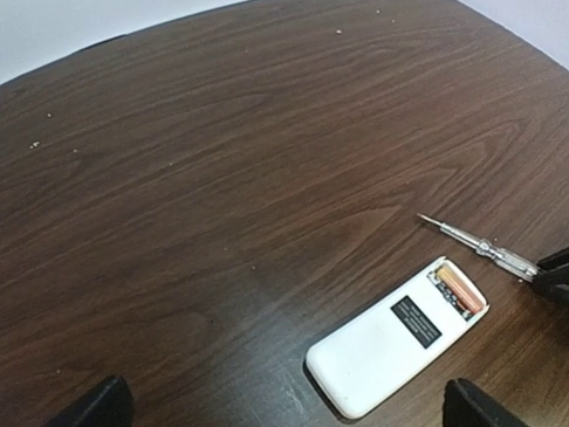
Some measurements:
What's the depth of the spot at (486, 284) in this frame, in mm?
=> The camera is 279 mm from the spot at (486, 284).
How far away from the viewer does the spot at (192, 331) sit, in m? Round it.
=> The spot at (192, 331) sits about 0.25 m away.
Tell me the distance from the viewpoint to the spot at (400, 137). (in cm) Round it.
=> Roughly 38 cm from the viewpoint.
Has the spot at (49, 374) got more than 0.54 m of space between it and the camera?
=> no
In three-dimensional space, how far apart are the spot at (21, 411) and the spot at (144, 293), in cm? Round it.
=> 13 cm or so.
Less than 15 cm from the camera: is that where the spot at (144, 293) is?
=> no
